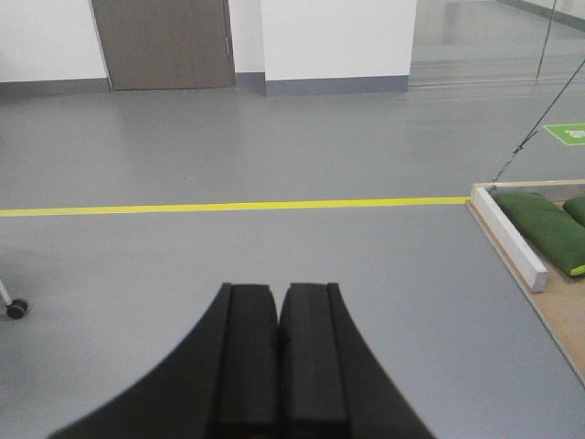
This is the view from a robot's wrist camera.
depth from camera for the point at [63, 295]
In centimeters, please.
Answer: 143.9 cm
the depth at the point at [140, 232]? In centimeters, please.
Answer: 172.8 cm
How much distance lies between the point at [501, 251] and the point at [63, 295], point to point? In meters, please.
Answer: 1.431 m
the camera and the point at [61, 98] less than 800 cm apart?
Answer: Yes
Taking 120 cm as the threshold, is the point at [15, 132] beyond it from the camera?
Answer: Yes
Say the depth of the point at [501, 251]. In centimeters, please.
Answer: 151.6 cm
